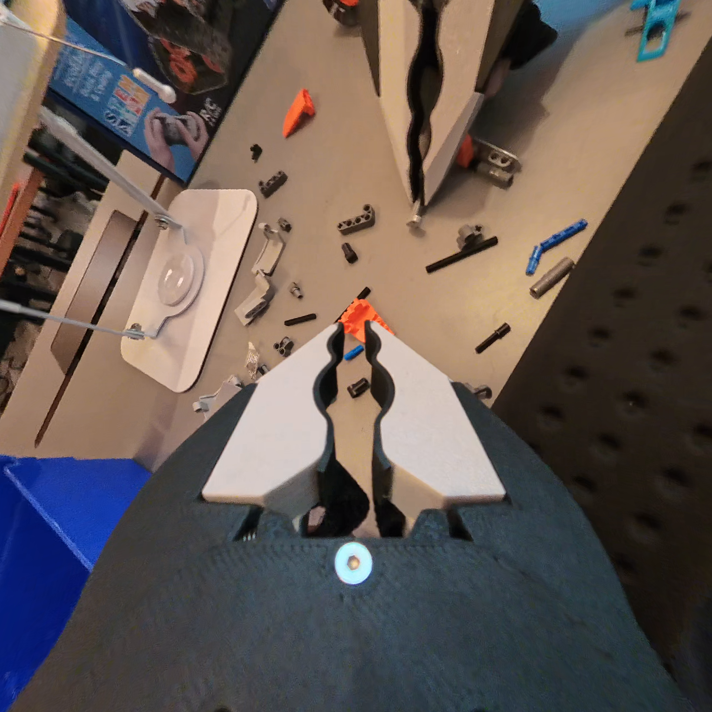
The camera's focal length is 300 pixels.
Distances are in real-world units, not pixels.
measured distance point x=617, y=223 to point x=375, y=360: 150 millimetres.
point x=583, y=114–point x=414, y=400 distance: 220 millimetres.
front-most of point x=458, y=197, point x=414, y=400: Point x=414, y=400.
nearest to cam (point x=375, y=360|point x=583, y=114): Point x=375, y=360.
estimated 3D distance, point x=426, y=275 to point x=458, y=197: 59 millimetres.
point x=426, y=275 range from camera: 209 millimetres.
